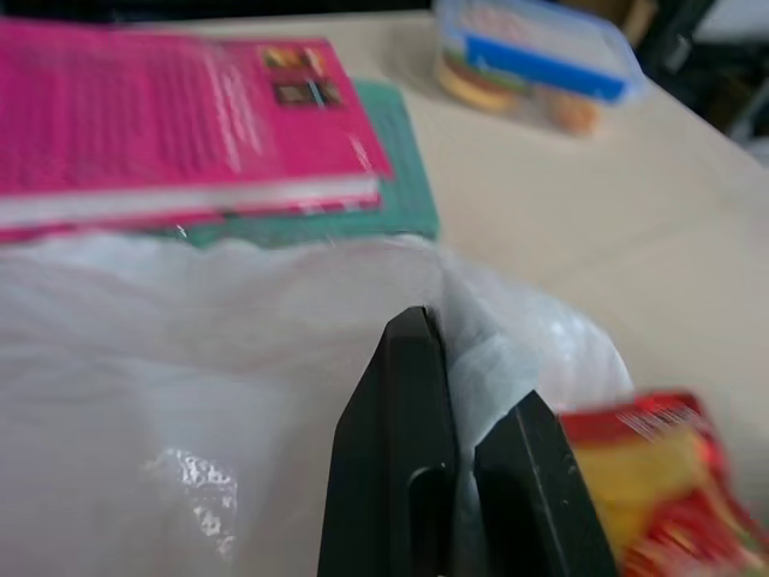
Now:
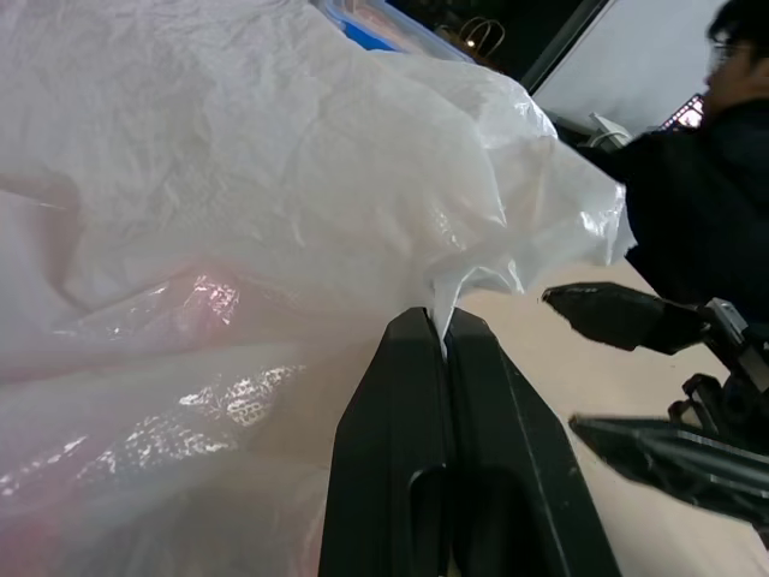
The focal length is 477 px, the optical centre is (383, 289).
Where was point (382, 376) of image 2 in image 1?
on the gripper
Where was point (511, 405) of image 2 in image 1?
on the gripper
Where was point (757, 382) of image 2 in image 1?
out of view
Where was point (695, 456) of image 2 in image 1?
out of view
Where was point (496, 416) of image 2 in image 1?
on the gripper
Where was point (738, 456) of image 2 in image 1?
out of view
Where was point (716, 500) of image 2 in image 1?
out of view
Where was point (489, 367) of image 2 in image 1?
on the gripper
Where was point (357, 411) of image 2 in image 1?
on the gripper
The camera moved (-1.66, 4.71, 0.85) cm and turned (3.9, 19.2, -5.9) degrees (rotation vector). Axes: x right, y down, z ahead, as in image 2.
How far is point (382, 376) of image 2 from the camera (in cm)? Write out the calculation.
Match in image 1: it moves with the camera, so can't triangulate
Estimated depth: about 7.1 cm
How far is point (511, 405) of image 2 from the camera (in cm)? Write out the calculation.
Match in image 1: it moves with the camera, so can't triangulate
Estimated depth: about 6.5 cm
